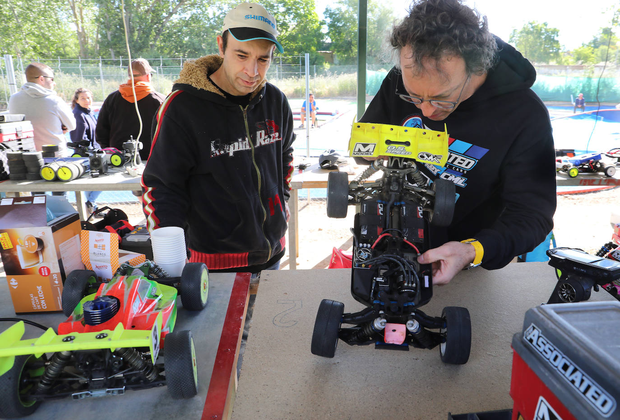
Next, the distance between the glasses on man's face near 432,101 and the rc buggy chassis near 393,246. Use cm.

34.6

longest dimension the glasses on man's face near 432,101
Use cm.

13.8

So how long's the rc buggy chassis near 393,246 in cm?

44.2

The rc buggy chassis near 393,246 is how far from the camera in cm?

98.9

